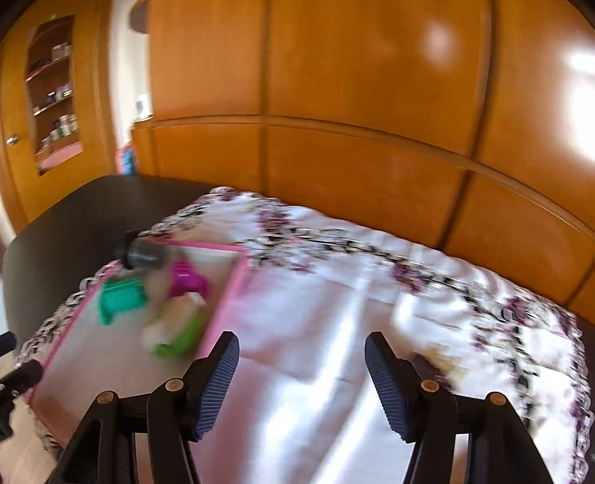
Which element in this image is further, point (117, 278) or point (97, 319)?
point (117, 278)

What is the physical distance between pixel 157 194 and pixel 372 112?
19.75 inches

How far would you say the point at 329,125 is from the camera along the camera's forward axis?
0.408 m

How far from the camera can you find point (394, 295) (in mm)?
296

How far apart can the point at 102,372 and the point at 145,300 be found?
10.7 cm

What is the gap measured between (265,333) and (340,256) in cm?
16.1

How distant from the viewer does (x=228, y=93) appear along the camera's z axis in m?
0.443

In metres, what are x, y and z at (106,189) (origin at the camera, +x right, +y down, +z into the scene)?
(-0.598, -0.183, 0.607)

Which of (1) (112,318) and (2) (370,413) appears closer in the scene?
(2) (370,413)

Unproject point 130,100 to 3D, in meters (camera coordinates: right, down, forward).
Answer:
(-1.119, -0.996, 1.207)

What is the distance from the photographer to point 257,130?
0.467 meters

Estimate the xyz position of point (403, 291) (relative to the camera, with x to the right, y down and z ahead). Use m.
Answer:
(0.140, 0.062, 0.304)

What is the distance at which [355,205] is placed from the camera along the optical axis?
0.467 m

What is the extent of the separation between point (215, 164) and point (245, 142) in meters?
0.110

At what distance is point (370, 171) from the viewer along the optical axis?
16.51 inches

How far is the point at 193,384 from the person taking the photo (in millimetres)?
71

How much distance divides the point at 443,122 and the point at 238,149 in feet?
1.330

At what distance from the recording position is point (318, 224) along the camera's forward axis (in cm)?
41.9

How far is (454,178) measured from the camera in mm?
352

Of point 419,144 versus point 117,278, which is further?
point 419,144

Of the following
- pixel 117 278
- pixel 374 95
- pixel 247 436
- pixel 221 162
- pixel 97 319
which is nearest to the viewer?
pixel 247 436

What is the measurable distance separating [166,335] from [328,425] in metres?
0.160

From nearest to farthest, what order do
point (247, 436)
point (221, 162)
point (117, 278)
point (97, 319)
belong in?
point (247, 436)
point (97, 319)
point (117, 278)
point (221, 162)
